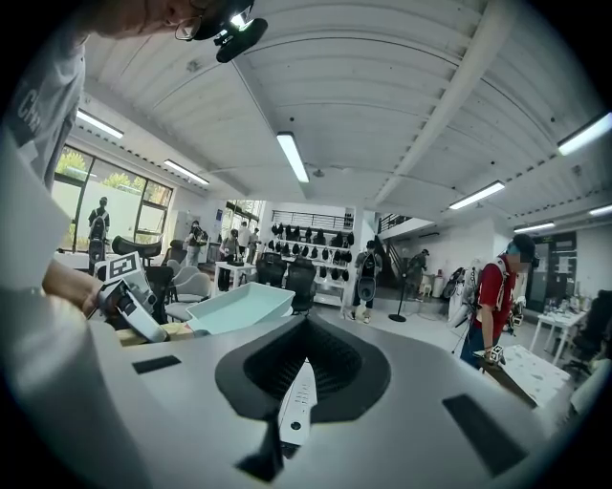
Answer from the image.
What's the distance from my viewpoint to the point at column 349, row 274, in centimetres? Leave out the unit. 321.9
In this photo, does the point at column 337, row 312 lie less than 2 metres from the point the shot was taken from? No.
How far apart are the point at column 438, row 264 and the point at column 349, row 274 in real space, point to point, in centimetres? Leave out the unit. 375.9
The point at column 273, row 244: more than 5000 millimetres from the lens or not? No.
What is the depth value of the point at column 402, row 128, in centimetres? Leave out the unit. 131.9
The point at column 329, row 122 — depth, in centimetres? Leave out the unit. 152.3
